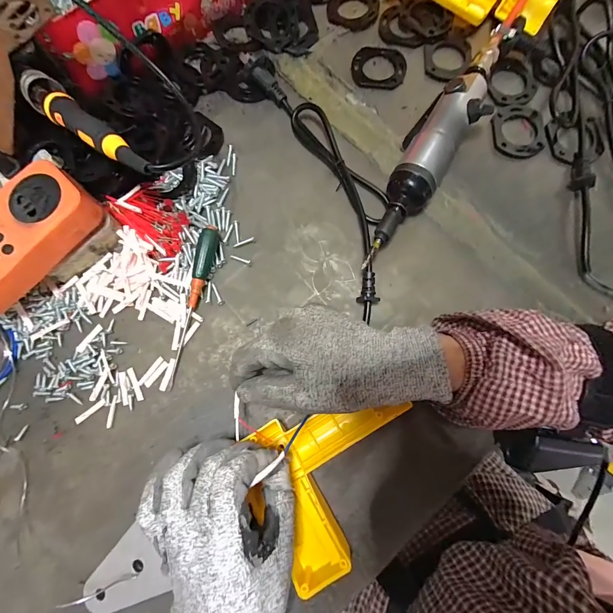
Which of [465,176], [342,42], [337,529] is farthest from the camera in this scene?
[342,42]

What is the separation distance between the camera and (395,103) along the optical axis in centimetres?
34.9

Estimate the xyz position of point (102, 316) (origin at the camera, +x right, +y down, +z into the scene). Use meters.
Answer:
(-0.190, 0.009, 0.304)

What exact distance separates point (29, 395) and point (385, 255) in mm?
347

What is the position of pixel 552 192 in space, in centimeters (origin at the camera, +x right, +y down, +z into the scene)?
(24.5, -11.3, 32.6)

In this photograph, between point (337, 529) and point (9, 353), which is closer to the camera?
point (337, 529)

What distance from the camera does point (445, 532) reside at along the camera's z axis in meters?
0.37

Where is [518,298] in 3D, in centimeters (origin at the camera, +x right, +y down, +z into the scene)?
(19.1, -0.7, 29.6)

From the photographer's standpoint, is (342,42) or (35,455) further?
(342,42)

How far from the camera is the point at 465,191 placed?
0.32 m

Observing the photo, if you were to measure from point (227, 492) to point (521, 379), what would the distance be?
18.5 centimetres

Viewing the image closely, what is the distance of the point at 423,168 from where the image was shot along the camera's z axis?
0.941ft

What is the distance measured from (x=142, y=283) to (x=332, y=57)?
0.32 metres

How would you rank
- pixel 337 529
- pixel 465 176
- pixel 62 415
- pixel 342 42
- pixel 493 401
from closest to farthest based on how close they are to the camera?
pixel 493 401, pixel 337 529, pixel 62 415, pixel 465 176, pixel 342 42

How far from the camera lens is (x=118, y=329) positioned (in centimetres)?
30.3

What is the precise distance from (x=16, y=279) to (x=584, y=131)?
535mm

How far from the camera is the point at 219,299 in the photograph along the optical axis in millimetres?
306

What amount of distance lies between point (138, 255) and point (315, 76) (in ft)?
0.87

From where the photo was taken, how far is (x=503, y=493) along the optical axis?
386 millimetres

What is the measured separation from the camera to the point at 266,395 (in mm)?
235

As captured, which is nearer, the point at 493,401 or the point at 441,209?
the point at 493,401

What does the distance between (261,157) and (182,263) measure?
135 mm

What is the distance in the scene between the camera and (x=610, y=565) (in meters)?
0.30
